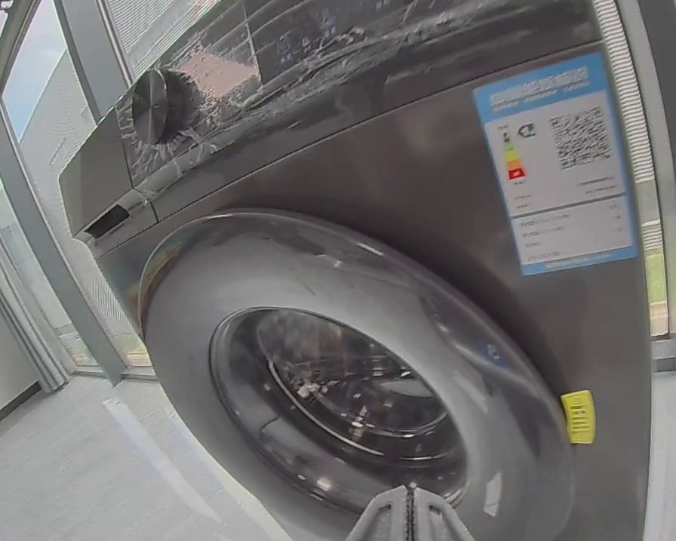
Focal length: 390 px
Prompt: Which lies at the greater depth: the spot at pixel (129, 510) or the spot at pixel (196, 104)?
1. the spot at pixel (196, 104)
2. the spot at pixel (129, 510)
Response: 2

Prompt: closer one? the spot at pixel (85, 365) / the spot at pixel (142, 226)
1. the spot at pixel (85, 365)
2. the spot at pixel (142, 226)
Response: 2

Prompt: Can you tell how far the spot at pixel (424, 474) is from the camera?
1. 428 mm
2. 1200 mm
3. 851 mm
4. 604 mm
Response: 1

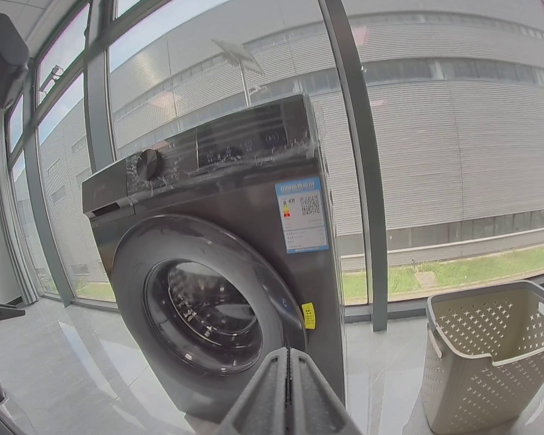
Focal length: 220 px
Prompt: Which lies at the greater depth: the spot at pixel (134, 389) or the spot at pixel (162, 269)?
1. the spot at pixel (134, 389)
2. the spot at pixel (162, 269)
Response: 1

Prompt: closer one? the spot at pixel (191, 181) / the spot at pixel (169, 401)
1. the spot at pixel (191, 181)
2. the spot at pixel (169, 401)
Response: 1

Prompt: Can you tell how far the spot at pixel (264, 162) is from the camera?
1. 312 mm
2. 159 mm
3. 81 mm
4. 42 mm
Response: 1

